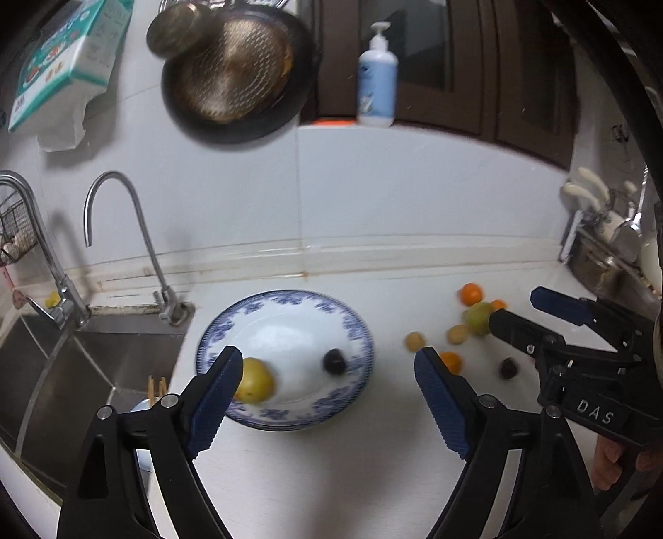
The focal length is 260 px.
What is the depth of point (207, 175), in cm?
33.4
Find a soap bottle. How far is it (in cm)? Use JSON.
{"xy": [377, 79], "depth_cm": 28.3}
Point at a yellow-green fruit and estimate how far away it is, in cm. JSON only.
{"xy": [257, 379], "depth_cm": 22.7}
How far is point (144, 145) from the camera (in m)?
0.280
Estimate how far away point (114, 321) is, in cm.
34.9
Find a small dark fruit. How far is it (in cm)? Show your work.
Position in the image: (334, 362)
Edges: (328, 351), (340, 376)
Span in pixels = sqrt((340 - 328)**2 + (376 - 351)**2) = 28 px
Actual span ~ 3.1 cm
Depth = focal length * actual span / span in pixels = 260 * 3.1 / 28 = 28.8 cm
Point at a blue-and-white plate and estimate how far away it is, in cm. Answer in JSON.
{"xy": [352, 332], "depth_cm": 32.0}
